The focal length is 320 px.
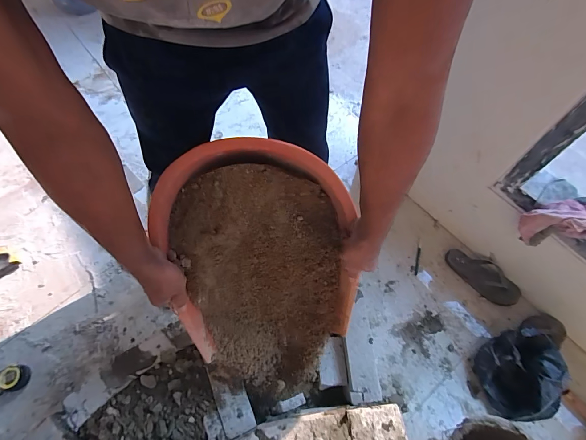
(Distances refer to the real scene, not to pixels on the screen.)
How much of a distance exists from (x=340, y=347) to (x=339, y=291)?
28.6 centimetres

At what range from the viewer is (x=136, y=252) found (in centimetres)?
47.4

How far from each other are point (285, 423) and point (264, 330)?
192 mm

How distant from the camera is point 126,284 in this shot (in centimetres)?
106.7

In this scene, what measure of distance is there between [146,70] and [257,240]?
36.7 centimetres

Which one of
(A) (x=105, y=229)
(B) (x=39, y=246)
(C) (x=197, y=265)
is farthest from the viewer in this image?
(B) (x=39, y=246)

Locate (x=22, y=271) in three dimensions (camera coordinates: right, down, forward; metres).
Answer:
(-0.879, 0.169, 1.033)

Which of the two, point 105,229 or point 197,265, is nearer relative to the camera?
point 105,229

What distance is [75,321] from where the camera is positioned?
3.251 feet

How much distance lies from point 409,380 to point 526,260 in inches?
20.84

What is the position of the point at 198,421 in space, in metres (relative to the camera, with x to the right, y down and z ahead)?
(-0.230, 0.492, 0.772)

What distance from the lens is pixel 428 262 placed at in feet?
3.752

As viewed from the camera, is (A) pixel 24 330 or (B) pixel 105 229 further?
(A) pixel 24 330

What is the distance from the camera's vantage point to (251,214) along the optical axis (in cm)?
59.3

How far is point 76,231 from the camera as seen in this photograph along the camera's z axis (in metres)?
1.149

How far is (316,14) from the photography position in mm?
576

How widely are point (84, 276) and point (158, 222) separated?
27.26 inches

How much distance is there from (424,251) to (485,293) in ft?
0.771

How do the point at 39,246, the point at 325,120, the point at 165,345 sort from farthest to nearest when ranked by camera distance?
1. the point at 39,246
2. the point at 165,345
3. the point at 325,120

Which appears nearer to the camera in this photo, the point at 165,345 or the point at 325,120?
the point at 325,120

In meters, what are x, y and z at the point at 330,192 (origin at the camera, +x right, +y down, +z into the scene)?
(0.071, -0.052, 0.598)

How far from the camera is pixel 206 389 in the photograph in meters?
0.807

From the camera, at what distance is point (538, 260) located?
38.31 inches
